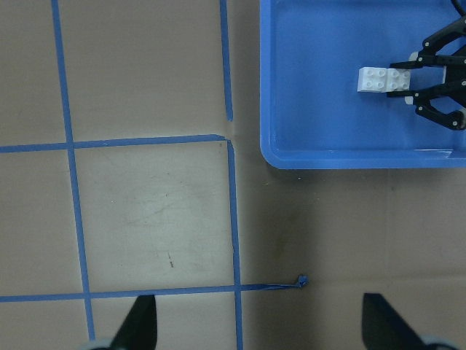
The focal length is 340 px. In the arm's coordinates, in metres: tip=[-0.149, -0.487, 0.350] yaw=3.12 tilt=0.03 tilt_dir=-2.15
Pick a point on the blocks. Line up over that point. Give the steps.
Blocks: at (378, 79)
Where the gripper would land: (241, 192)
Gap right in the image ≈ 0.197 m
Gap up in the image ≈ 0.159 m
Image right, in the arm's axes = (cos(yaw), sin(yaw)) = (cos(3.12), sin(3.12)) = (-1.000, 0.022)
Image up, in the arm's axes = (-sin(yaw), cos(yaw)) = (-0.022, -1.000)
Move = gap right · image right + gap up · image up = 0.197 · (-1.000, 0.022) + 0.159 · (-0.022, -1.000) = (-0.200, -0.155) m
New position = tip + move = (-0.149, -0.487) + (-0.200, -0.155) = (-0.349, -0.642) m
Distance to move = √((-0.200)² + (-0.155)²) = 0.253 m
Lined up already (within 0.02 m)? 0.253 ≥ 0.02, so no
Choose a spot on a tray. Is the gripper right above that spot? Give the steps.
Tray: at (349, 157)
Where the gripper would land: (241, 192)
Gap right in the image ≈ 0.156 m
Gap up in the image ≈ 0.051 m
Image right, in the arm's axes = (cos(yaw), sin(yaw)) = (cos(3.12), sin(3.12)) = (-1.000, 0.022)
Image up, in the arm's axes = (-sin(yaw), cos(yaw)) = (-0.022, -1.000)
Move = gap right · image right + gap up · image up = 0.156 · (-1.000, 0.022) + 0.051 · (-0.022, -1.000) = (-0.157, -0.048) m
New position = tip + move = (-0.149, -0.487) + (-0.157, -0.048) = (-0.306, -0.535) m
Distance to move = √((-0.157)² + (-0.048)²) = 0.164 m
Lined up (within 0.02 m)? 0.164 ≥ 0.02, so no
